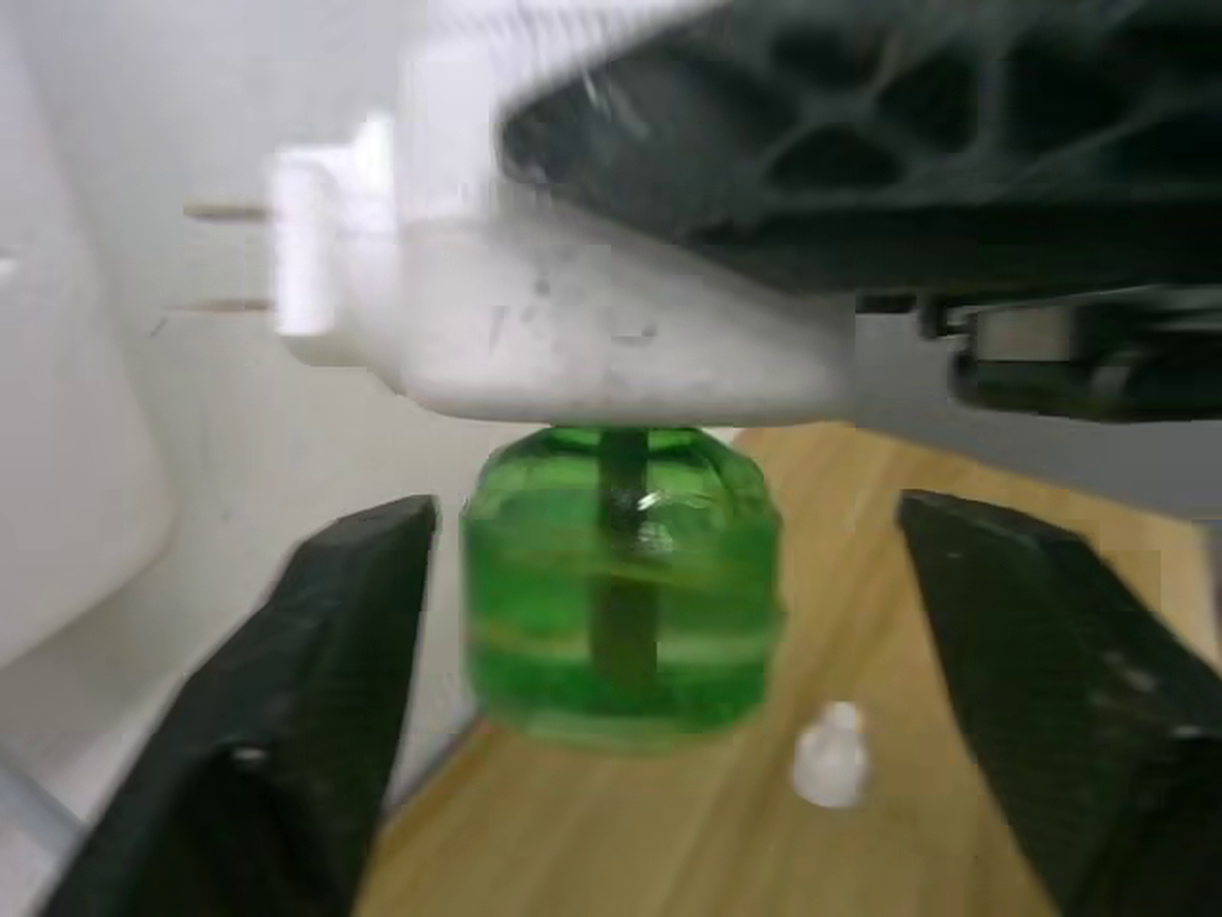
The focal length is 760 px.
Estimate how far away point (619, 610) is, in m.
0.083
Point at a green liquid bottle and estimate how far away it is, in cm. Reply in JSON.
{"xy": [623, 581], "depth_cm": 8.2}
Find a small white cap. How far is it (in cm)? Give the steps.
Position in the image: (829, 751)
Edges: (829, 703), (829, 807)
Size in pixels = 807 - 703 = 104 px
Actual size: about 4.3 cm
Distance from the camera = focal length * actual size / size in pixels = 760 * 4.3 / 104 = 31.4 cm
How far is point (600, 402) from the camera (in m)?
0.071
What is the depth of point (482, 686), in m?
0.093
